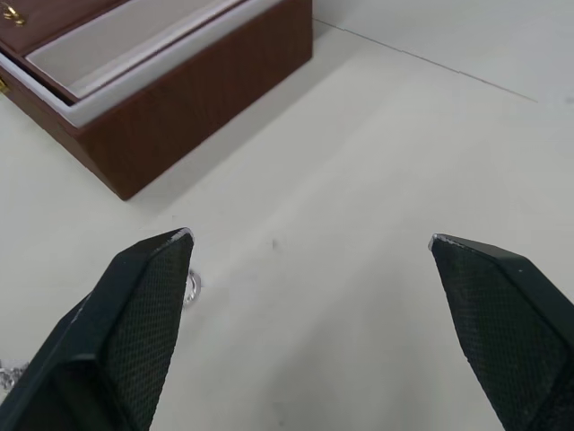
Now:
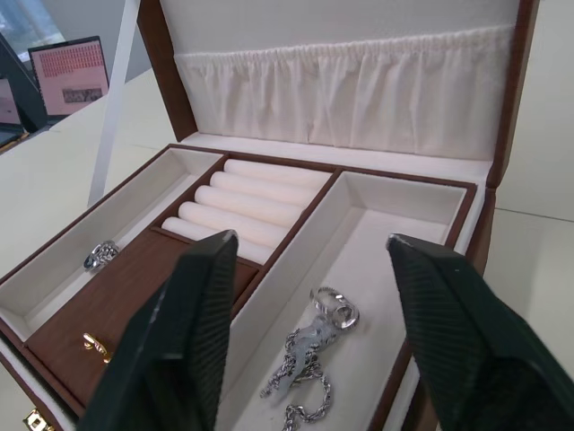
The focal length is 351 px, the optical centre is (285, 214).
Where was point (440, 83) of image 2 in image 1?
out of view
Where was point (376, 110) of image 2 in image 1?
out of view
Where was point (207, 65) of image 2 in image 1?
out of view
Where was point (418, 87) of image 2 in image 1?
out of view
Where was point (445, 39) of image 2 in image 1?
out of view
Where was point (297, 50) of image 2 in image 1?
out of view
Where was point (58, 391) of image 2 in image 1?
out of view
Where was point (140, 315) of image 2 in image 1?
on the gripper
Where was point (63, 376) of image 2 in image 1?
out of view
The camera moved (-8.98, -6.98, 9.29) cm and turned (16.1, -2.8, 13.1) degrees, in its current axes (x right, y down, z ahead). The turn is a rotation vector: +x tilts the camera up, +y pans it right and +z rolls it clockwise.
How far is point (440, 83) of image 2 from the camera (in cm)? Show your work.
In image 1: out of view, so can't triangulate
Estimated depth ≈ 17.3 cm
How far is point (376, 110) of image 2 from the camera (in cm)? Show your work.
In image 1: out of view, so can't triangulate
Estimated depth ≈ 19.9 cm
